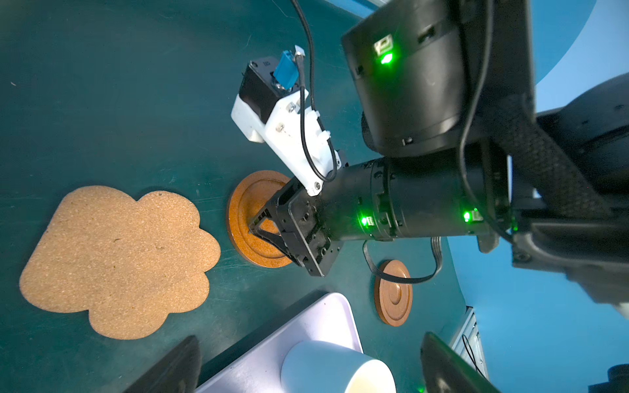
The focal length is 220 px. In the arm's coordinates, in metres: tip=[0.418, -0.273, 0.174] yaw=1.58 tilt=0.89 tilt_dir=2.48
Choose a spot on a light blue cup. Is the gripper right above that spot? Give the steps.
Light blue cup: pixel (322, 367)
Where the gripper would land: (211, 298)
Offset right in the picture ≈ 0.089 m
Offset up in the picture ≈ -0.061 m
Picture right, in the arm's axes = (cos(yaw), sin(yaw)) = (cos(1.58), sin(1.58)) = (-0.009, 1.000)
Picture up, in the arm's axes = (-sin(yaw), cos(yaw)) = (-1.000, -0.009)
Move = offset right × picture right + offset up × picture up = 0.089 × (-0.009, 1.000) + (-0.061) × (-1.000, -0.009) = (0.060, 0.090) m
New position = tip + move = (0.418, -0.273) + (0.060, 0.090) = (0.478, -0.183) m
Distance to move = √(0.060² + 0.090²) = 0.108 m
Lined up (within 0.02 m)? 0.108 ≥ 0.02, so no
